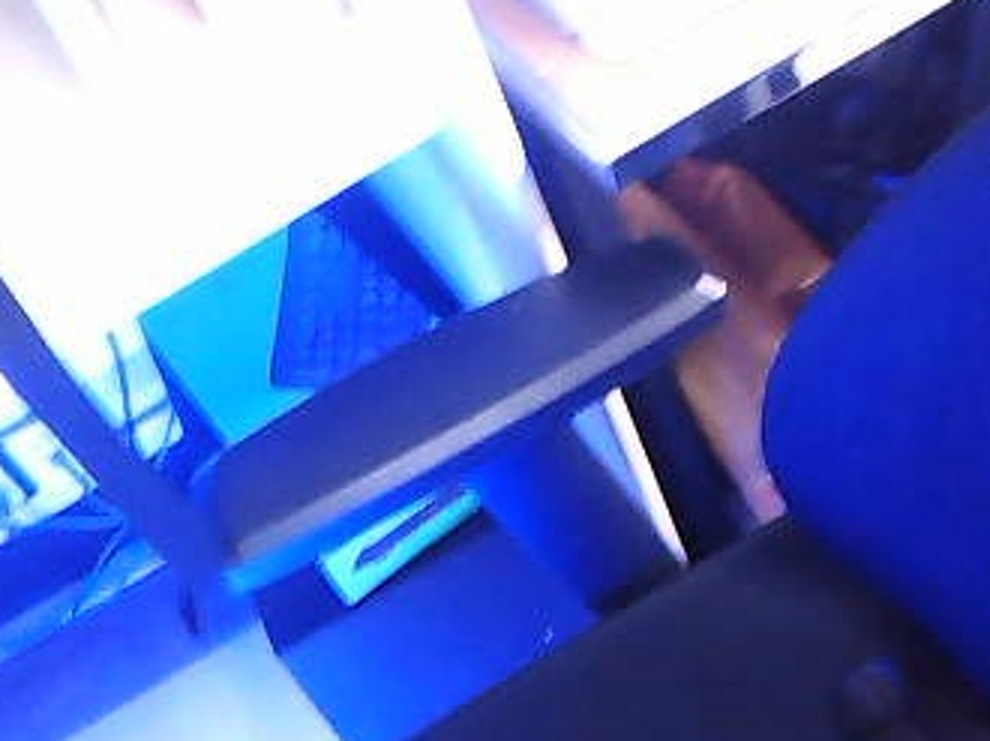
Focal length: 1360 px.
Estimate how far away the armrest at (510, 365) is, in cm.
61.1
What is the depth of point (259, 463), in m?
0.611
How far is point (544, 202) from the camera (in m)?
0.671
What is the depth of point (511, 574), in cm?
84.0
